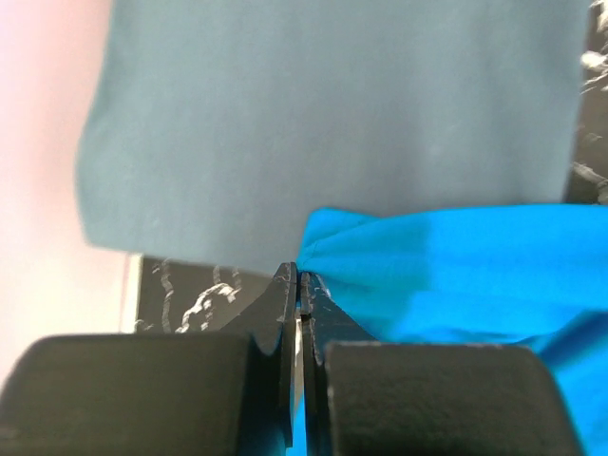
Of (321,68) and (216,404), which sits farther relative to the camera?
(321,68)

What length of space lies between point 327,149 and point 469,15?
0.077 m

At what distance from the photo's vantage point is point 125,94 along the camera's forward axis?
0.205 m

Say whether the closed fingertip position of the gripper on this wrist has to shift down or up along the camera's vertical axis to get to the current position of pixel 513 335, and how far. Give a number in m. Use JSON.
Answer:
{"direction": "down", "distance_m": 0.021}

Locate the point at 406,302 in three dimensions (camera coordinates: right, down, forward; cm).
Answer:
(4.0, 2.8, 14.5)

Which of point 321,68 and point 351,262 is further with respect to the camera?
point 321,68

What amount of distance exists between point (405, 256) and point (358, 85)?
2.99 inches

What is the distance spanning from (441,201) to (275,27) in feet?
0.374

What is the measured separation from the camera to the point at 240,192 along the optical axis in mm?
170

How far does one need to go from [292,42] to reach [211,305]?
0.155 meters

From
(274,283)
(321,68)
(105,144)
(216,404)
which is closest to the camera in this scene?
(216,404)

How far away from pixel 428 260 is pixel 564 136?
0.067m

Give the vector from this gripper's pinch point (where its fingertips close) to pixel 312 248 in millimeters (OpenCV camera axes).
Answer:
(5, -12, 1)

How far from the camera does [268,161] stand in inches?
6.56

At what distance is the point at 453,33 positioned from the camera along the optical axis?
148mm

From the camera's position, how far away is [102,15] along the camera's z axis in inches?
10.46

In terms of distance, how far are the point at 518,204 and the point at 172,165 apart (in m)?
0.156

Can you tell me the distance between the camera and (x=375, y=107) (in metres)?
0.156

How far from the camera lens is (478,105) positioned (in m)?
0.143

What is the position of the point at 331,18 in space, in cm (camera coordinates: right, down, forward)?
(1.2, -9.6, 16.6)

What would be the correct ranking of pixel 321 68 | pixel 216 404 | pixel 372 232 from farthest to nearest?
pixel 321 68, pixel 372 232, pixel 216 404

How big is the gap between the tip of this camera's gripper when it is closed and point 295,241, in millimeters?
20

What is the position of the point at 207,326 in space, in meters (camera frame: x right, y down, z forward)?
(-0.061, 0.059, 0.229)

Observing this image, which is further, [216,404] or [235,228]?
[235,228]

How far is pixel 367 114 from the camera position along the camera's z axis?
0.512ft

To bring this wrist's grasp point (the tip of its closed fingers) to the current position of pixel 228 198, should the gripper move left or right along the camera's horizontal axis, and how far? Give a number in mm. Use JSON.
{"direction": "left", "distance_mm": 34}

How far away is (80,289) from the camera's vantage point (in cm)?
26.0
